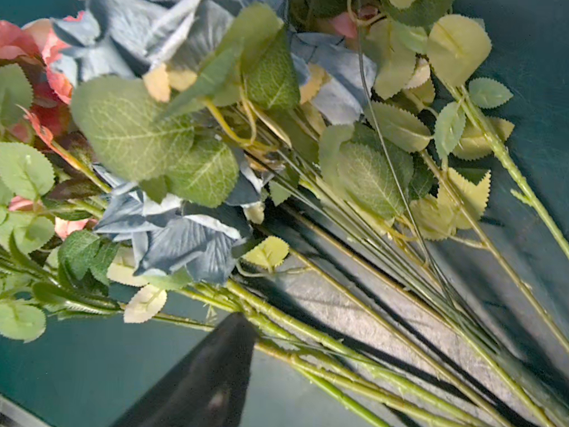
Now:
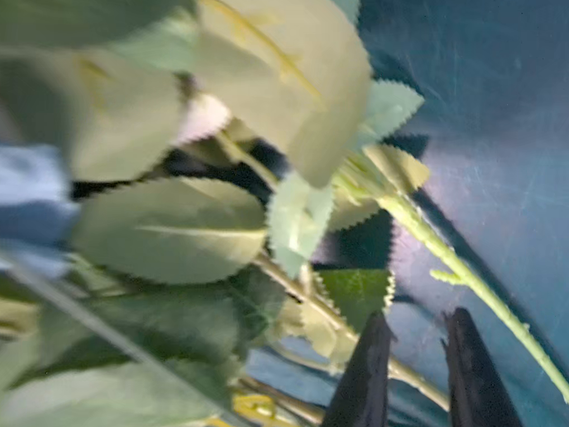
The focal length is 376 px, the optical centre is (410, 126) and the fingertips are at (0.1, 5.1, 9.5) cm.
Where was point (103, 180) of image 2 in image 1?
[378, 94]
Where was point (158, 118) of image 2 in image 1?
[406, 71]
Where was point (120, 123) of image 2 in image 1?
[394, 68]
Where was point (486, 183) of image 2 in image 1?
[545, 145]
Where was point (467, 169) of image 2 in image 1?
[535, 136]
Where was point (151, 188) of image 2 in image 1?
[389, 107]
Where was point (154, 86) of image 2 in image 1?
[408, 58]
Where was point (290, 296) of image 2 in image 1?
[433, 182]
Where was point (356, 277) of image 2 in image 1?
[469, 181]
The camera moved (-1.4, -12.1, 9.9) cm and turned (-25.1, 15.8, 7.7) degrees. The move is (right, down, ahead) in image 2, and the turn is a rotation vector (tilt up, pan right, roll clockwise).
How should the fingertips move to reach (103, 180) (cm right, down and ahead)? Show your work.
Match in image 1: (378, 94)
Lens distortion: small
Corrected for the turn = (378, 94) rotated by (25.1, -15.8, -7.7) degrees = (235, -87)
Parallax in y = -87 − 180 = -267 px
Pixels from centre = -87 − 126 = -213 px
Depth = (focal length × move down − pixels from centre × move ahead) / parallax = (376 × (-12.1) − (-213) × 9.9) / (-267) = (-4549.6 − (-2108.7)) / (-267) = -2440.9 / (-267) = 9.1 cm
Right of the camera = (x − centre x) × depth / focal length = (103 − 410) × 9.1 / 376 = -7.4 cm
Down from the camera = (y − centre y) × depth / focal length = (180 − 126) × 9.1 / 376 = 1.3 cm
Offset = (right, down, depth) − fingertips = (-7.4, 1.3, 9.1) − (0.1, 5.1, 9.5) = (-7.5, -3.8, -0.4) cm
Would the fingertips close on that exact spot? no
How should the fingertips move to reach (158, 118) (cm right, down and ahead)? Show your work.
Match in image 1: (406, 71)
Lens distortion: small
Corrected for the turn = (406, 71) rotated by (25.1, -15.8, -7.7) degrees = (264, -122)
Parallax in y = -122 − 118 = -240 px
Pixels from centre = -122 − 126 = -248 px
Depth = (focal length × move down − pixels from centre × move ahead) / parallax = (376 × (-12.1) − (-248) × 9.9) / (-240) = (-4549.6 − (-2455.2)) / (-240) = -2094.4 / (-240) = 8.7 cm
Right of the camera = (x − centre x) × depth / focal length = (158 − 410) × 8.7 / 376 = -5.8 cm
Down from the camera = (y − centre y) × depth / focal length = (118 − 126) × 8.7 / 376 = -0.2 cm
Offset = (right, down, depth) − fingertips = (-5.8, -0.2, 8.7) − (0.1, 5.1, 9.5) = (-5.9, -5.3, -0.8) cm
Would the fingertips close on that exact spot? no
